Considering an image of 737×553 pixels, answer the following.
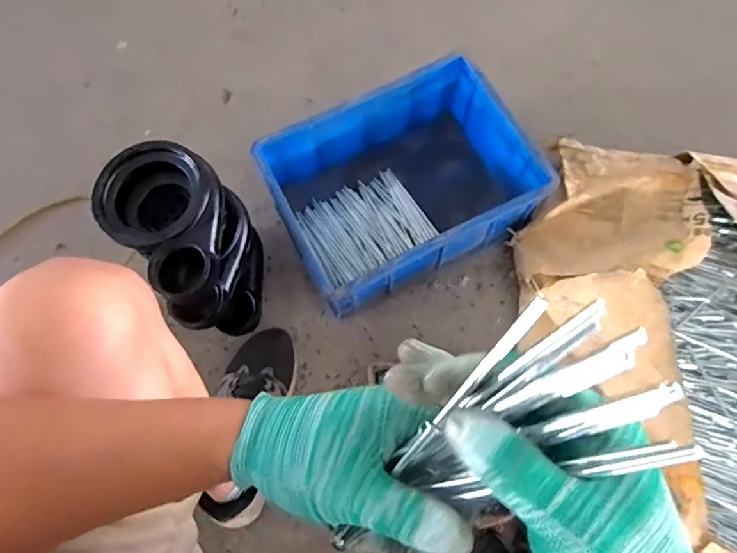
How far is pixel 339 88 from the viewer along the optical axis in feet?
3.430

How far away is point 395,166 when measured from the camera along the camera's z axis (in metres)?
0.931

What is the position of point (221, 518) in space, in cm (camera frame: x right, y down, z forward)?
(-19.9, 32.7, 68.9)

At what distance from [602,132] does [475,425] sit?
0.957 m

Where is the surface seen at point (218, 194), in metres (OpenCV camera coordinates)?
(-0.192, -0.105, 0.661)

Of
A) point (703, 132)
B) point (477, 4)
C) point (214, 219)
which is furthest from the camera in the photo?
point (477, 4)

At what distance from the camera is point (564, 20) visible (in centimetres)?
109.2

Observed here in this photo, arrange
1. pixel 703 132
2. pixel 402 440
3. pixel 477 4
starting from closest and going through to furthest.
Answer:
pixel 402 440 → pixel 703 132 → pixel 477 4

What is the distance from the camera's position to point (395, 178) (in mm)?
933

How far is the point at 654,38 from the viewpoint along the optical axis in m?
1.058

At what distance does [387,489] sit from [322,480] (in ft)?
0.110

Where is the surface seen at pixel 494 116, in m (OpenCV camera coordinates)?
(0.204, -0.259, 0.831)

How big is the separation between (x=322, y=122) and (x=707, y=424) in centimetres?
75.5

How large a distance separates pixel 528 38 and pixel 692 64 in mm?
331

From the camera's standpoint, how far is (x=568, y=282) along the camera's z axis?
2.553ft

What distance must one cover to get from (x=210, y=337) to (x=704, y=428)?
0.783m

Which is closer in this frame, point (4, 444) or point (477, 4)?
point (4, 444)

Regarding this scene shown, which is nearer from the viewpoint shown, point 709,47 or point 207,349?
point 207,349

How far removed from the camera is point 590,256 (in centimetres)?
80.2

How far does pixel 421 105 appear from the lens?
34.77 inches

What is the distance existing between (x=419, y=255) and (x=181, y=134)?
1.863 ft

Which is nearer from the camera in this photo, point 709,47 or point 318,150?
point 318,150

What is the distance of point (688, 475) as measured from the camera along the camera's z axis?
27.57 inches
